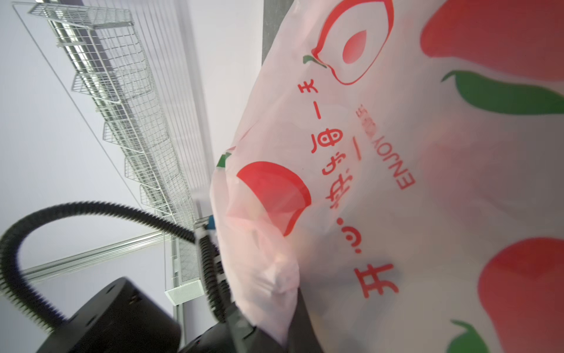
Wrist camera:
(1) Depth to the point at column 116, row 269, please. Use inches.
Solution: 30.5 inches
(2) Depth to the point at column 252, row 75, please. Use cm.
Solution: 57.2 centimetres
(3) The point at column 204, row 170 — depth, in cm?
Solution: 74.3 centimetres
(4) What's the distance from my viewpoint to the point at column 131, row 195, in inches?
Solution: 26.5 inches
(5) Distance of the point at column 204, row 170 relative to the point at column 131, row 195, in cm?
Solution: 24.7 centimetres
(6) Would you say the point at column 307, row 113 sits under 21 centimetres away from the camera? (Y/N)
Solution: Y
